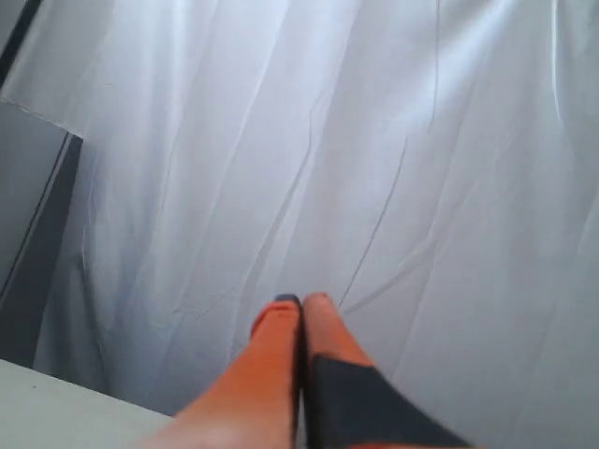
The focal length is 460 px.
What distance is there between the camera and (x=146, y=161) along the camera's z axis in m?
0.819

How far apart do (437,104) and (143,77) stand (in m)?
0.521

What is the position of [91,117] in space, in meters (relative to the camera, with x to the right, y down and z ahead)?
(-0.372, -0.155, 0.836)

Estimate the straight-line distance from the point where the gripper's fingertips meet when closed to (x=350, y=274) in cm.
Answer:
71.5

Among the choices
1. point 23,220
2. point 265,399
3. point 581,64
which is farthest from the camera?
point 23,220

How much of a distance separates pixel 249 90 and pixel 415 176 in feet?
1.080

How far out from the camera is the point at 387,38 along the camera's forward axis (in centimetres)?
81.5

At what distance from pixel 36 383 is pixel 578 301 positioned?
0.868 metres

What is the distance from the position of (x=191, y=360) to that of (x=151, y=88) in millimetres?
488

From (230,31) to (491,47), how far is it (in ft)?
1.499

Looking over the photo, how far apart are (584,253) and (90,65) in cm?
93.2

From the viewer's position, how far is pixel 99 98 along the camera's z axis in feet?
2.725

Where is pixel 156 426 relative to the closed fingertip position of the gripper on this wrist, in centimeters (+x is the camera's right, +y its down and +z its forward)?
(-19.4, 27.1, 51.4)

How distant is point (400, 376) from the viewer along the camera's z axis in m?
0.828

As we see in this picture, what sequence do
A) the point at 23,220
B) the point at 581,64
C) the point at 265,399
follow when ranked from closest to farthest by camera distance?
1. the point at 265,399
2. the point at 581,64
3. the point at 23,220

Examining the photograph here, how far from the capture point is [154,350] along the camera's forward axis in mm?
831

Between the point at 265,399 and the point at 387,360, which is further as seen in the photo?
the point at 387,360

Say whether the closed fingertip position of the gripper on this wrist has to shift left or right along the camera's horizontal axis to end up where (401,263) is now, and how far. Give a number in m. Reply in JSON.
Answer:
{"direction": "right", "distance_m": 0.182}

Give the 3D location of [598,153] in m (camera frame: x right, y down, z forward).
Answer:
(0.506, -0.084, 0.784)

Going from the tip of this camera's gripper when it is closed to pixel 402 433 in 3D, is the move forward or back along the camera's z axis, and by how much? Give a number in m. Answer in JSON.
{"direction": "back", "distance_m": 0.057}

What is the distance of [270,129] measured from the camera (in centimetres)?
81.4

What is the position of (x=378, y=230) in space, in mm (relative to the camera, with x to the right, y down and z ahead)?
(143, 48, 819)

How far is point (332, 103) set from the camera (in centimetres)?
81.7

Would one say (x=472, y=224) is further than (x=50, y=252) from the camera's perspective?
No

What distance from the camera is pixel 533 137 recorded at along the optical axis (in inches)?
31.52

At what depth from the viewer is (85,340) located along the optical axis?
0.898 metres

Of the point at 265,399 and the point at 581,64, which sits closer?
the point at 265,399
